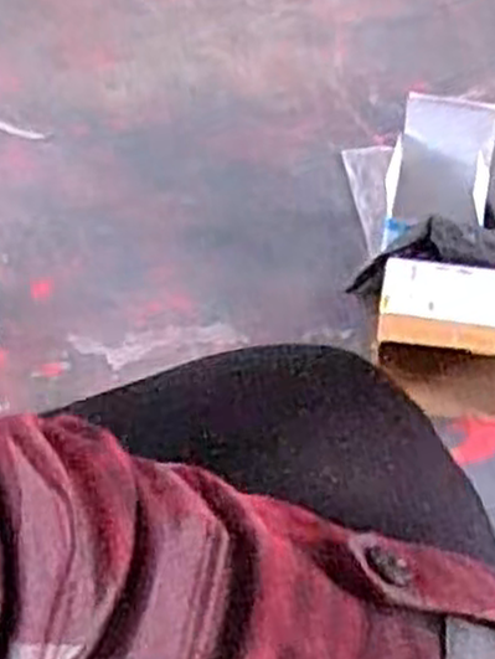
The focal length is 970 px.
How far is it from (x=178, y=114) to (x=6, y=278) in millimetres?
337

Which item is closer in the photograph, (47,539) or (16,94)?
(47,539)

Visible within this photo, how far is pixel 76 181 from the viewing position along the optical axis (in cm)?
118.1

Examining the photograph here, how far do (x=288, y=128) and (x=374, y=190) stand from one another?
0.140 m

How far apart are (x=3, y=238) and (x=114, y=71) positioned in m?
0.350

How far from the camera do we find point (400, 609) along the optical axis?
0.319 meters

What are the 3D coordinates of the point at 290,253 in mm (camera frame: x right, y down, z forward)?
(50, -88, 1120)

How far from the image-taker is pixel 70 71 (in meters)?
1.354

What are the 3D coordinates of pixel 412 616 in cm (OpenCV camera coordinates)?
(5.4, 9.3, 32.0)

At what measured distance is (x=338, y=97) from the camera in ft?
4.083

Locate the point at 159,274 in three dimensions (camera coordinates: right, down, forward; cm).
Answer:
(-10.1, -6.3, 111.5)

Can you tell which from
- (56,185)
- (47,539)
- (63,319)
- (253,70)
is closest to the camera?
(47,539)

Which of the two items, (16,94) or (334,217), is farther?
(16,94)

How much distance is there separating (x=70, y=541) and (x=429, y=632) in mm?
123

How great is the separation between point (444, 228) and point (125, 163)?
448mm

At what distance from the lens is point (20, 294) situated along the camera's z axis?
108.6cm

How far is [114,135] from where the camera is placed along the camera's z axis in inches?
48.94

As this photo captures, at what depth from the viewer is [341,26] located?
1.372 m

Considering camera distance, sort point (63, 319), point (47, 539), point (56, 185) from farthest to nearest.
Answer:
point (56, 185), point (63, 319), point (47, 539)

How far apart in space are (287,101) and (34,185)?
1.138ft

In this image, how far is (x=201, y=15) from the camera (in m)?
1.418

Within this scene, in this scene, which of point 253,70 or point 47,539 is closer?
point 47,539

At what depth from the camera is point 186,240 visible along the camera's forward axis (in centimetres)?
113.2
